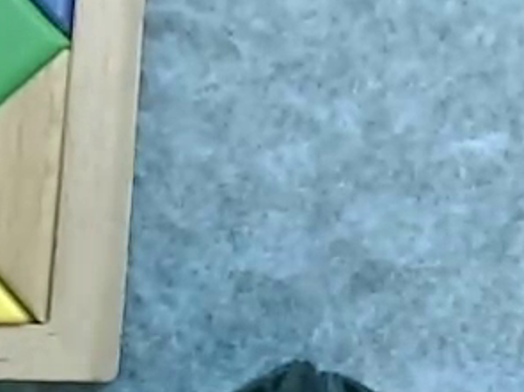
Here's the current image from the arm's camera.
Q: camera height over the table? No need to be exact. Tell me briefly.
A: The camera is 0.14 meters above the table.
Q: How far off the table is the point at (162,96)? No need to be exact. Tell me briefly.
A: Relative to the table, the height of the point at (162,96) is 0.00 meters.
